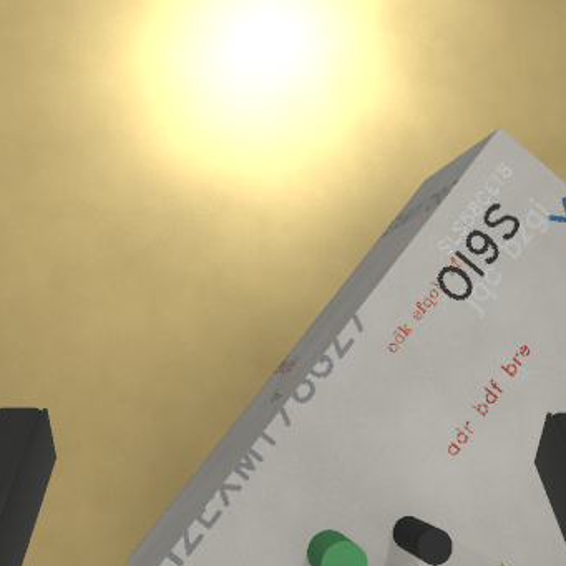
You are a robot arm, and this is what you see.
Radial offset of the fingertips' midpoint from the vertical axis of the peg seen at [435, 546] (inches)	2.4 inches
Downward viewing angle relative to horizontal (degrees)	77 degrees
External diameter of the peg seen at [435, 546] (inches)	0.4 inches
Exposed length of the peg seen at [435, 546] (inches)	0.8 inches
